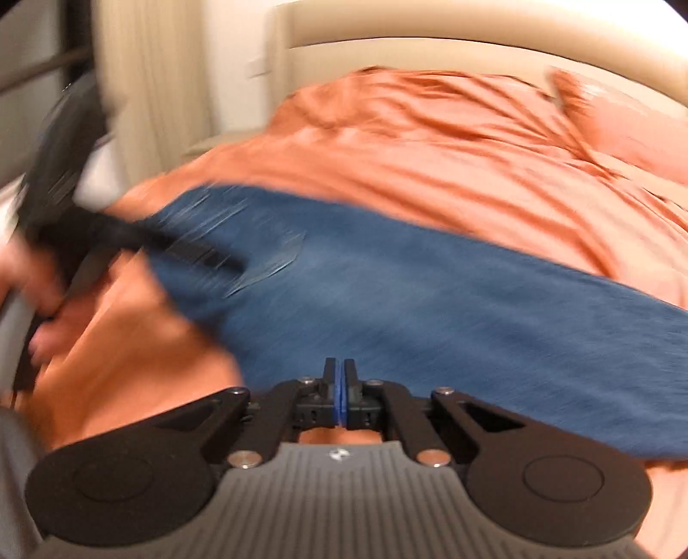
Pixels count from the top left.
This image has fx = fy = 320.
- Can you tell how far point [131, 155] is from the camera?
- 1093 mm.
- Give me the depth of point [399, 372].
- 212 mm.
- Of point [572, 72] and point [249, 342], is the latter farther from the camera? True or false?
- False.
- Say whether point [253, 112] is located less than 3000 mm from the camera that shot this. True or false?
- True.
- I'd like to know the distance between point [217, 128] and point [249, 342].
- 1832 mm.
- Depth reading at point [217, 128]?
- 1628 mm.
